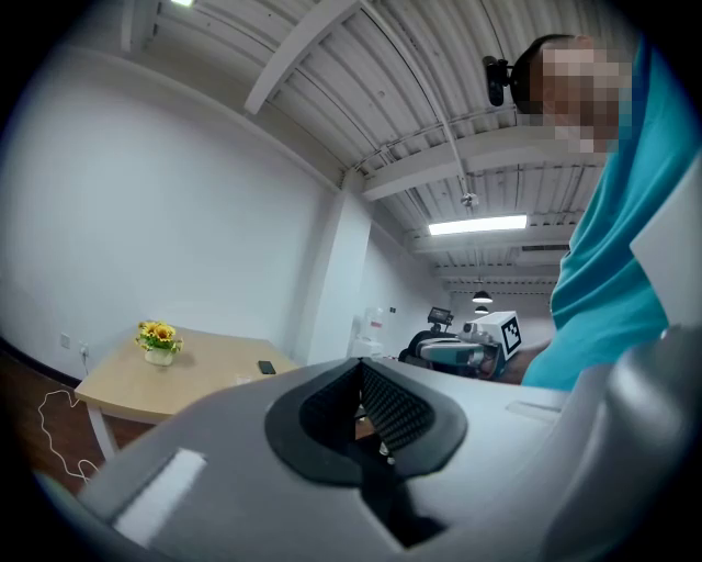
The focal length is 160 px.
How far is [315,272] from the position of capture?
1.727 meters

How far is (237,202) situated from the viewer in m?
1.177

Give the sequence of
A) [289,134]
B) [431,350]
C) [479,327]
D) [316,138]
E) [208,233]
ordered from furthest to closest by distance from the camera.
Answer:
[316,138] → [289,134] → [208,233] → [479,327] → [431,350]

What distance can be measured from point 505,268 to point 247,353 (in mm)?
5377

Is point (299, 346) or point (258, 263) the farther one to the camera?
point (299, 346)

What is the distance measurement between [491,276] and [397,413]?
510.8 cm

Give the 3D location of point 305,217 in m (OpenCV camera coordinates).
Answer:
(-0.521, -0.657, 1.684)

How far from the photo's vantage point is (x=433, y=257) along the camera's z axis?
4180 mm

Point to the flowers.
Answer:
(160, 340)

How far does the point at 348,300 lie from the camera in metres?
1.818

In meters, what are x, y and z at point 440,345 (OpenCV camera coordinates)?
(0.129, 0.099, 0.221)

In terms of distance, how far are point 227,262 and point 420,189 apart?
2.482 metres

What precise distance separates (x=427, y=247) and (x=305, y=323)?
2.770 metres

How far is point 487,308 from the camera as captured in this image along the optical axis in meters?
4.266

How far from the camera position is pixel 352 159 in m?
1.853

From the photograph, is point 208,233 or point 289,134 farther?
point 289,134

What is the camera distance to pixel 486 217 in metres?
1.500

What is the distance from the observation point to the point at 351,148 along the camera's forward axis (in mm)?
1679
